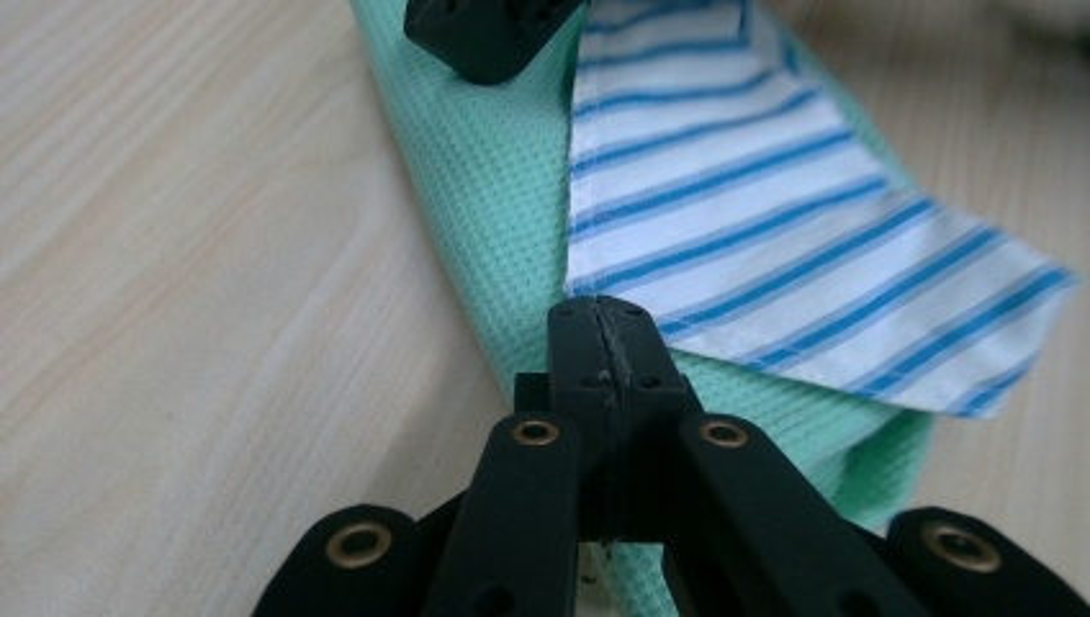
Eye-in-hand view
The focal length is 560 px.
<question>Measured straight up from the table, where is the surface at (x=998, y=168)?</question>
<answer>Measured up from the table, the surface at (x=998, y=168) is at 0.0 cm.</answer>
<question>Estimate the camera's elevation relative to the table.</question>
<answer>The camera is 13.0 cm above the table.</answer>
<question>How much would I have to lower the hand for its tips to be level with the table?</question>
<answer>The fingertips are 2.4 cm off the table.</answer>
